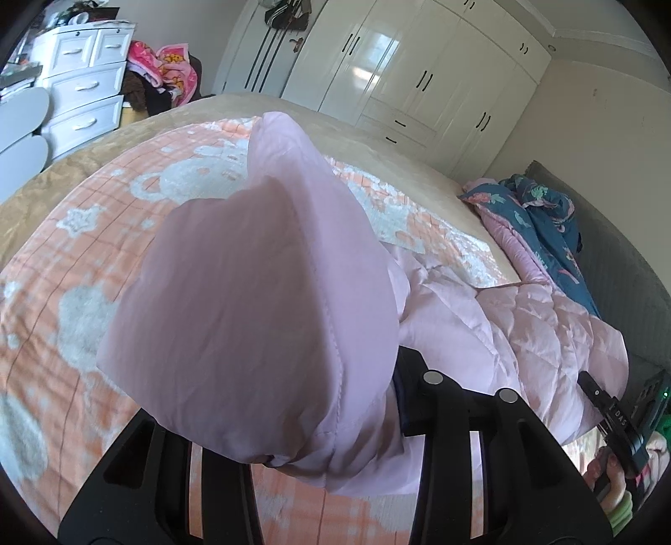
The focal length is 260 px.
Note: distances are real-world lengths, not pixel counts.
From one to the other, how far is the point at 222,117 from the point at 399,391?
0.849 m

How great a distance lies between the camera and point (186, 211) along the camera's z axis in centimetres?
8.2

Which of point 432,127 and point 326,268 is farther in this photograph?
point 432,127

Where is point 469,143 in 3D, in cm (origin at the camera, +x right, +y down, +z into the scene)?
(146.1, -135.0, 230.6)

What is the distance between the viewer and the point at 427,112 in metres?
2.146

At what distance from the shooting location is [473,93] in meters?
1.930

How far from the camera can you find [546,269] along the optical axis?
2.485ft

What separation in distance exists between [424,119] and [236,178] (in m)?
2.477

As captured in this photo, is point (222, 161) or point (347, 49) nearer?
point (222, 161)

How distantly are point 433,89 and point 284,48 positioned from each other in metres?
1.681

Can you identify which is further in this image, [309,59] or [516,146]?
[516,146]

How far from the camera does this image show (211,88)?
235.9cm

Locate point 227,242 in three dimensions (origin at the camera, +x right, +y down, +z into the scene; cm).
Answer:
(-3.5, -0.8, 7.9)

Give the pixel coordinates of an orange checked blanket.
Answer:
[76, 268]

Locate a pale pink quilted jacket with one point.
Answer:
(524, 331)

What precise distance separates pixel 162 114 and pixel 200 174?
0.385 m

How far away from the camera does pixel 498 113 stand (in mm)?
2019

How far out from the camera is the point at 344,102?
2133 millimetres

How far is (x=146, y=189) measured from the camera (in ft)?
0.959
